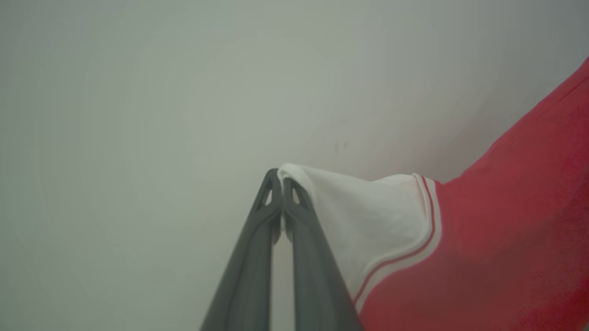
### How far does the camera sit from the surface at (x=221, y=65)?
Depth: 24cm.

### How far does the camera sit from the surface at (x=217, y=54)?
Depth: 23cm.

### How far does the camera sit from the surface at (x=144, y=287)?
Depth: 29cm.

### How far does the camera sit from the surface at (x=115, y=146)?
Depth: 24cm.

### How far does the camera sit from the surface at (x=106, y=265)?
Depth: 27cm.

### How far does the camera sit from the surface at (x=146, y=197)?
Depth: 26cm.

### Looking at this photo, what's the depth of the surface at (x=50, y=136)?
23cm or so.

